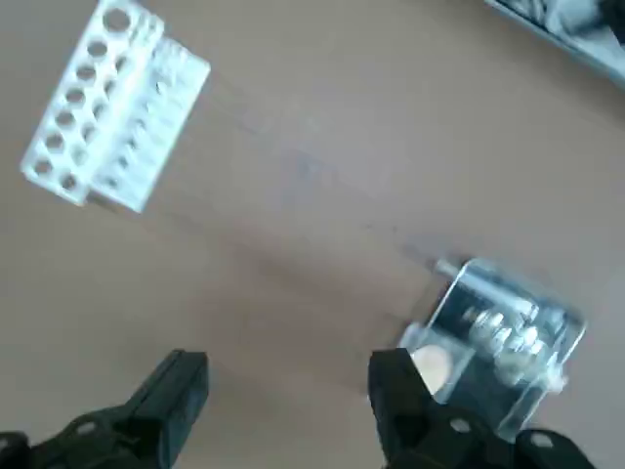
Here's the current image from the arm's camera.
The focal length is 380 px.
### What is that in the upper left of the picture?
a white rack with round holes

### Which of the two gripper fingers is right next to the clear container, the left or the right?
the right one

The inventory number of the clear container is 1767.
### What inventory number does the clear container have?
1767

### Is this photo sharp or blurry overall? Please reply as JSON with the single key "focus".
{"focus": "blurry"}

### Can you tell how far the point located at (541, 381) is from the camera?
0.553 m

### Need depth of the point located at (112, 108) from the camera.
0.418 m

